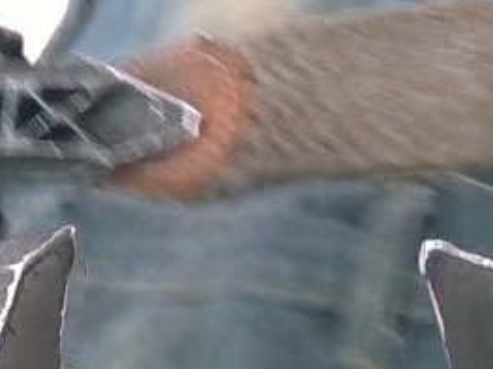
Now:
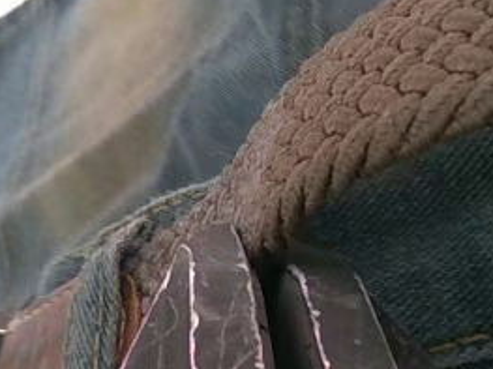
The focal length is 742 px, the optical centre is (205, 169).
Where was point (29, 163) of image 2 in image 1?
hidden
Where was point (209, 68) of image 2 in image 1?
hidden
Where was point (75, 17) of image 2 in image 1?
out of view
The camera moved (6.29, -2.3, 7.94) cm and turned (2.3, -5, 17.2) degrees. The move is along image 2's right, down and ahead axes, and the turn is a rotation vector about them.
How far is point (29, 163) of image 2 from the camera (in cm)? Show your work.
In image 1: hidden, so can't triangulate
Depth ≈ 33.4 cm
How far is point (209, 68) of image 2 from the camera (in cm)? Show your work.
In image 1: hidden, so can't triangulate
Depth ≈ 24.5 cm
